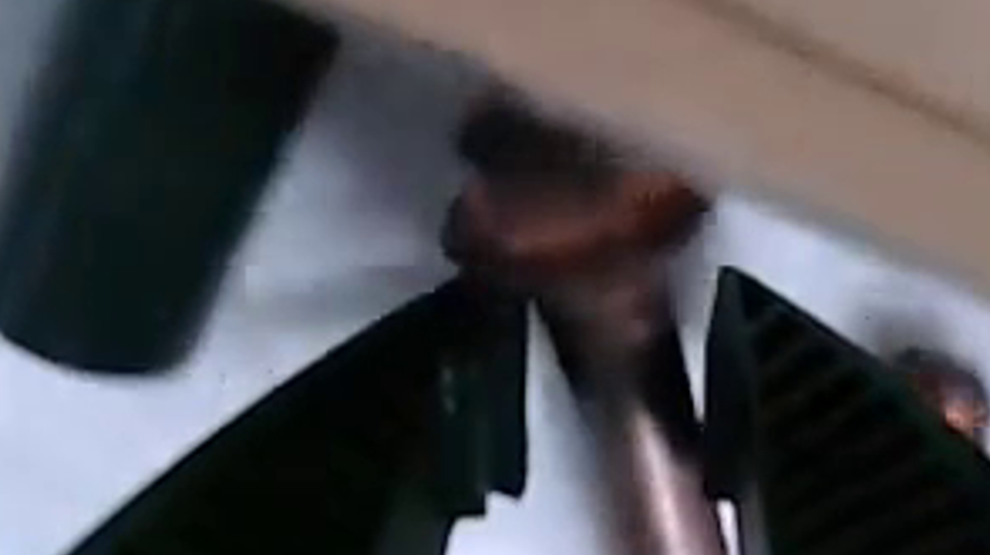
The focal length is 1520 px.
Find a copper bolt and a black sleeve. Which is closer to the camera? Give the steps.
Copper bolt: pixel (661, 546), depth ≈ 12.2 cm
Black sleeve: pixel (143, 156), depth ≈ 9.7 cm
Compare the depths: 9.7 < 12.2
Answer: black sleeve
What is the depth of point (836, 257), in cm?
12.1
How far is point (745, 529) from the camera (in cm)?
10.5
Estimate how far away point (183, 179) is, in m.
0.098
